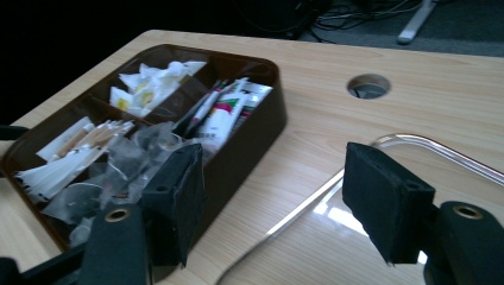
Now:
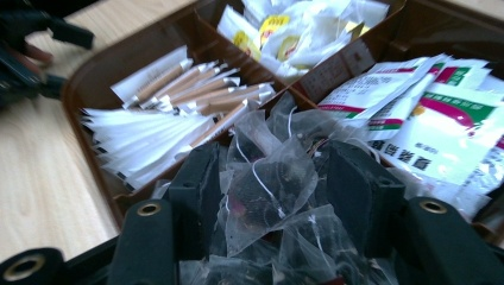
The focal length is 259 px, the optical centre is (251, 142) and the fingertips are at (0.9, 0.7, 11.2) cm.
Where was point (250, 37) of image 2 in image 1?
[126, 100]
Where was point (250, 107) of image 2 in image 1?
[119, 136]
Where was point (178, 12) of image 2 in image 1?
[79, 97]
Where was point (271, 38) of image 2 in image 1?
[134, 97]
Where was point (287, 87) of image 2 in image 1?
[141, 120]
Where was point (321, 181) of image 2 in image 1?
[152, 159]
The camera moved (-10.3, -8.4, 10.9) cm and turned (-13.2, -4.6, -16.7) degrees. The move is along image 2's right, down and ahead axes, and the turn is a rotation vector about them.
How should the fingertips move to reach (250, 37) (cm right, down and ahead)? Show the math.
Same point in image 1: (126, 100)
Lens distortion: small
Without the rotation = (126, 100) rotated by (13.2, 4.6, 16.7) degrees = (168, 5)
Parallax in x = 168 - 250 = -82 px
Pixels from centre = 168 - 251 = -83 px
Depth = (focal length * move right - pixels from centre * move ahead) / parallax = (259 * (-10.3) - (-83) * 10.9) / (-82) = (-2667.7 - (-904.7)) / (-82) = -1763 / (-82) = 21.5 cm
Right of the camera = (x - centre x) * depth / focal length = (250 - 251) * 21.5 / 259 = -0.1 cm
Down from the camera = (y - centre y) * depth / focal length = (37 - 142) * 21.5 / 259 = -8.7 cm
Offset = (right, down, depth) - fingertips = (-0.1, -8.7, 21.5) - (0.9, 0.7, 11.2) = (-1.0, -9.4, 10.3) cm
Would the fingertips close on that exact spot? no
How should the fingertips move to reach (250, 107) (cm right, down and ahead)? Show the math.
Same point in image 1: (119, 136)
Lens distortion: small
Without the rotation = (119, 136) rotated by (13.2, 4.6, 16.7) degrees = (154, 41)
Parallax in x = 154 - 250 = -96 px
Pixels from centre = 154 - 251 = -97 px
Depth = (focal length * move right - pixels from centre * move ahead) / parallax = (259 * (-10.3) - (-97) * 10.9) / (-96) = (-2667.7 - (-1057.3)) / (-96) = -1610.4 / (-96) = 16.8 cm
Right of the camera = (x - centre x) * depth / focal length = (250 - 251) * 16.8 / 259 = -0.1 cm
Down from the camera = (y - centre y) * depth / focal length = (107 - 142) * 16.8 / 259 = -2.3 cm
Offset = (right, down, depth) - fingertips = (-0.1, -2.3, 16.8) - (0.9, 0.7, 11.2) = (-1.0, -3.0, 5.6) cm
Would the fingertips close on that exact spot? no
